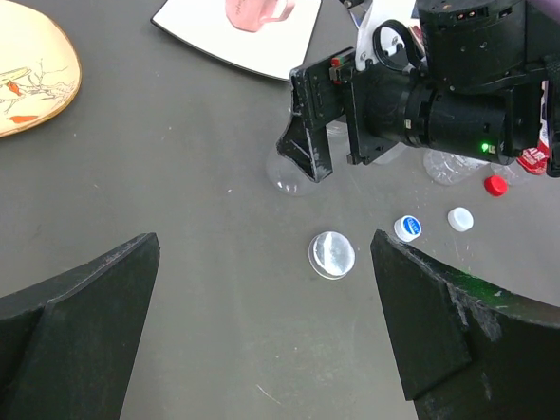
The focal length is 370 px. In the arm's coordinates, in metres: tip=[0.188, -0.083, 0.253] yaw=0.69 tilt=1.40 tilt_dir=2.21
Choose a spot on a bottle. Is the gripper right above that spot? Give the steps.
Bottle: pixel (447, 169)
Going straight down, the gripper lands at: (193, 334)
Error right in the image ~ 0.323 m
Error up in the image ~ 0.226 m
Image right, in the arm's axes = (cos(yaw), sin(yaw)) = (cos(0.69), sin(0.69)) = (0.771, 0.637)
Image up, in the arm's axes = (-sin(yaw), cos(yaw)) = (-0.637, 0.771)
Move = error right * image right + error up * image up = 0.323 * (0.771, 0.637) + 0.226 * (-0.637, 0.771) = (0.105, 0.380) m
Target = tip + move = (0.188, -0.083) + (0.105, 0.380) = (0.293, 0.297) m
Length of the move = sqrt(0.105**2 + 0.380**2) = 0.394 m
Lined up (within 0.02 m)? 0.394 >= 0.02, so no
